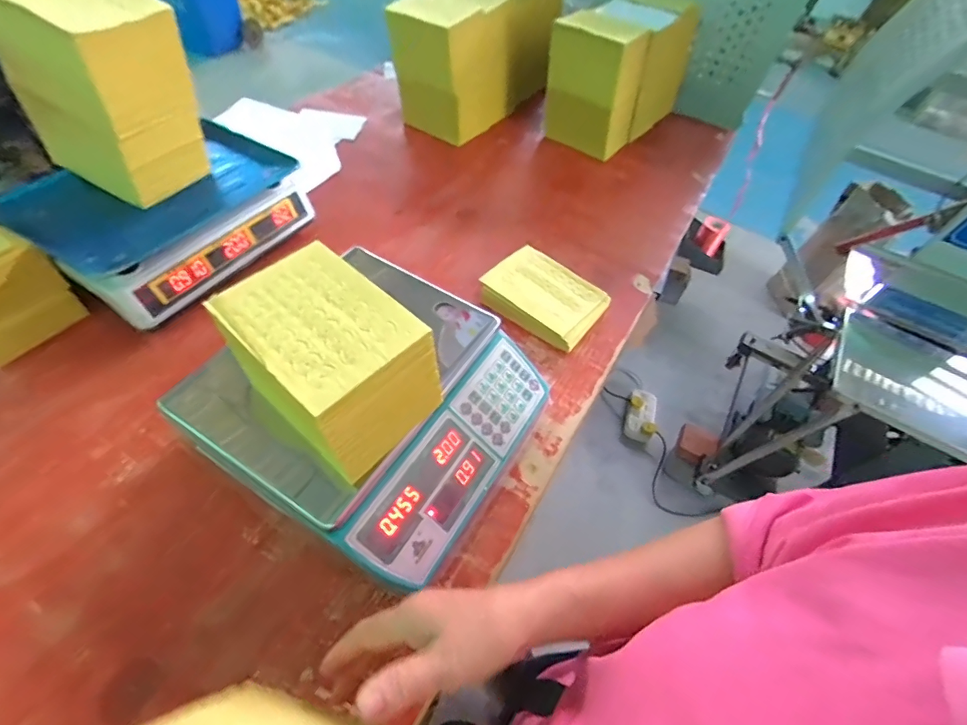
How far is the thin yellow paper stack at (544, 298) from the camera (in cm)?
68.7
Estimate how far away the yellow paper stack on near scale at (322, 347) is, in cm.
40.7
